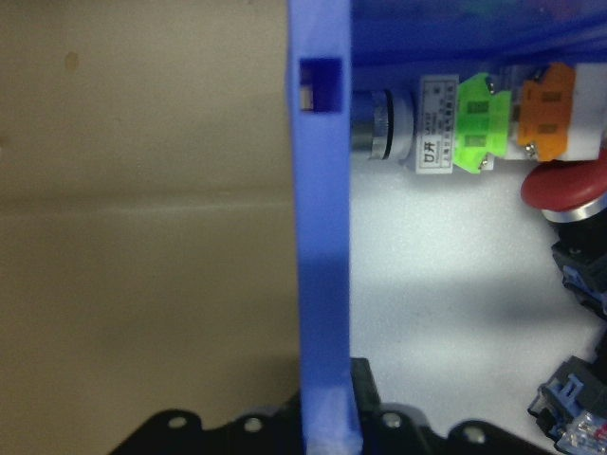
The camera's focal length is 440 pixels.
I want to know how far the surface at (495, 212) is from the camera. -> roughly 22.9 centimeters
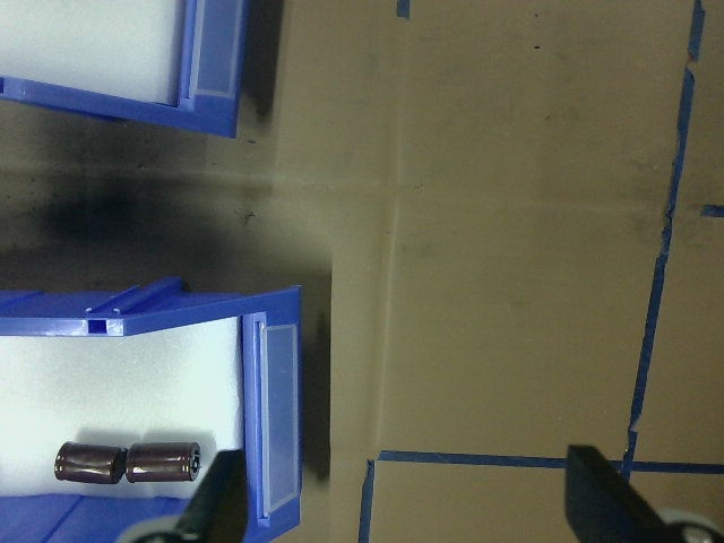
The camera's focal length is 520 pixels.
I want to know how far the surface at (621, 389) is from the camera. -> roughly 47.0 centimeters
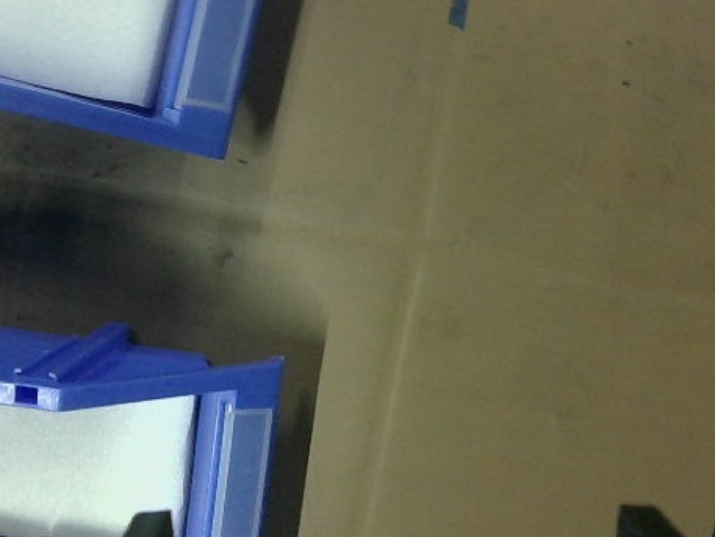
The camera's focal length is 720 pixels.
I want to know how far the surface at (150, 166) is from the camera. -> roughly 44.8 centimeters
